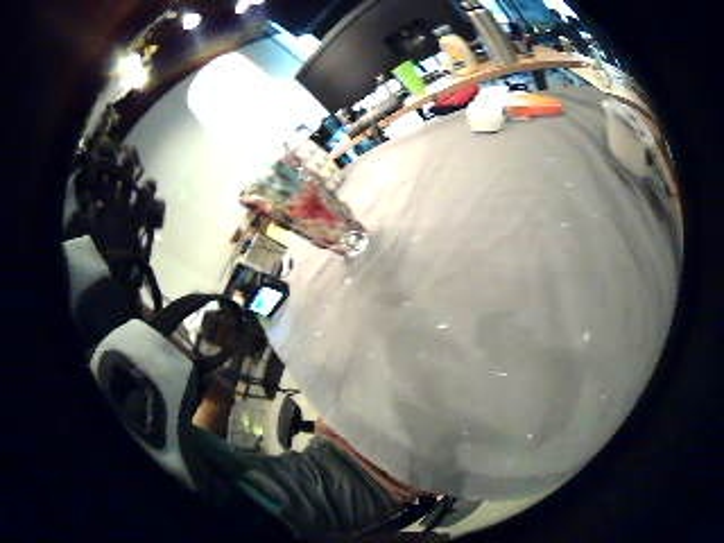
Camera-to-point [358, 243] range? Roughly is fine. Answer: approx. 29cm
